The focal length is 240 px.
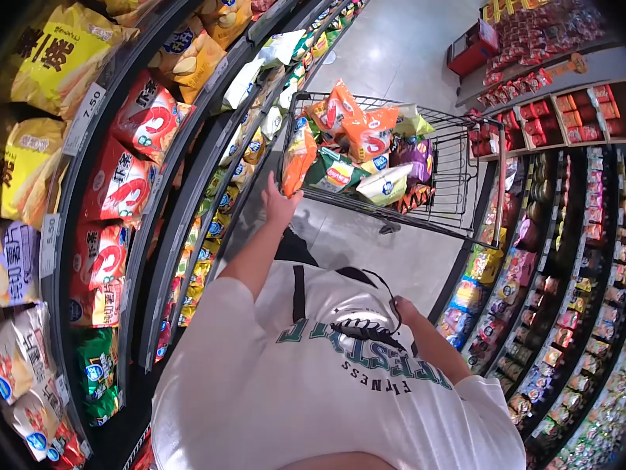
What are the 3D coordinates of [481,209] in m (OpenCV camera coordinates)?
(1.266, -0.209, 1.489)

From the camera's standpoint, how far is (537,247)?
94.5 centimetres

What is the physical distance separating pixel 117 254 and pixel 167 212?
335 mm

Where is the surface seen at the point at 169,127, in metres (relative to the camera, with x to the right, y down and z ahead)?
(-0.282, -0.214, 0.377)

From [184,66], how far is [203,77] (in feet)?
0.23

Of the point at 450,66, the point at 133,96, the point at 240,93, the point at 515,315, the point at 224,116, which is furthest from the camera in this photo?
the point at 450,66

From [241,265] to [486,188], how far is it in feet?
6.24

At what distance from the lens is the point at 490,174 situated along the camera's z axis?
1.51 meters

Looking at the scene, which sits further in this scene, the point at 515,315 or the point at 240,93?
the point at 515,315

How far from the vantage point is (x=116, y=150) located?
0.28 m

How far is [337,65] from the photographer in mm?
1389

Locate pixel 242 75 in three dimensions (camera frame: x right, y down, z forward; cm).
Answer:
(-18.9, -43.2, 52.7)

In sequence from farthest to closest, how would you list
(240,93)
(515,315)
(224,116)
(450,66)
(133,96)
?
1. (450,66)
2. (515,315)
3. (224,116)
4. (240,93)
5. (133,96)

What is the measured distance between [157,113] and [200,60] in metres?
0.13

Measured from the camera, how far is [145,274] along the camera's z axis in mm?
703

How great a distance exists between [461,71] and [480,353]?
7.158 ft

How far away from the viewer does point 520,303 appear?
3.093 ft

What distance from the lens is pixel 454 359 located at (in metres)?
0.36

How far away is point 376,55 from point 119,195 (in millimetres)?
1864

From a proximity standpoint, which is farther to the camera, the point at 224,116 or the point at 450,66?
the point at 450,66

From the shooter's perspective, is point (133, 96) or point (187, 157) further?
point (187, 157)

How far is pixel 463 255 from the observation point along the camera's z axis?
146.2cm

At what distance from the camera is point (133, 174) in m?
0.34
